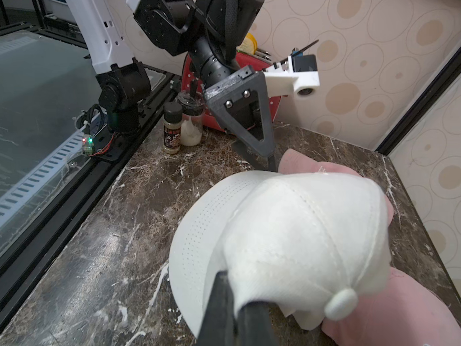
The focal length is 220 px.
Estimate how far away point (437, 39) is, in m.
0.590
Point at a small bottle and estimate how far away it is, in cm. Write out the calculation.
Location: (173, 110)
Edge pixels: (172, 154), (173, 101)
Apparent span = sqrt((173 - 172)^2 + (154 - 101)^2) = 53 px
Real span: about 11.2 cm
Distance from the camera = focal length * real span / apparent span = 220 * 11.2 / 53 = 46.5 cm
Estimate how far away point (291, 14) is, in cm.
60.8
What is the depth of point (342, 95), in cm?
72.1
